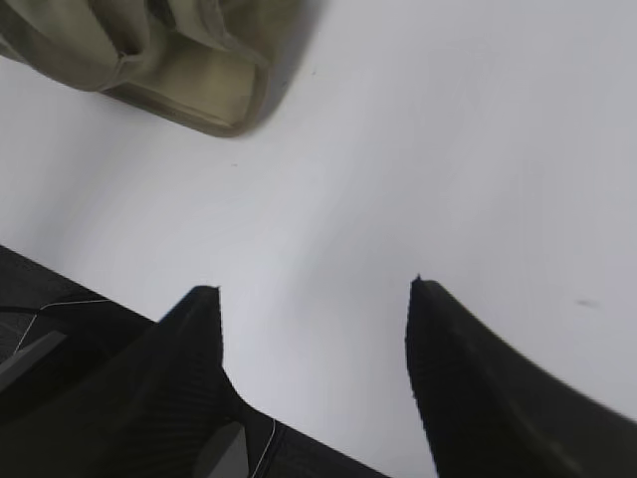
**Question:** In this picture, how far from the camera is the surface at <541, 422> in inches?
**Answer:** 2.6

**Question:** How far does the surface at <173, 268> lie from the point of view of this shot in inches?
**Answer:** 15.3

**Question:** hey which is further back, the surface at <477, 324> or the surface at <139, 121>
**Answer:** surface at <139, 121>

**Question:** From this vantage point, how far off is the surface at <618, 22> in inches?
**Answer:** 15.9

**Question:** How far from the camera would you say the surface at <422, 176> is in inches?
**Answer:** 15.5

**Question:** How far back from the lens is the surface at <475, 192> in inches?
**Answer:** 15.5

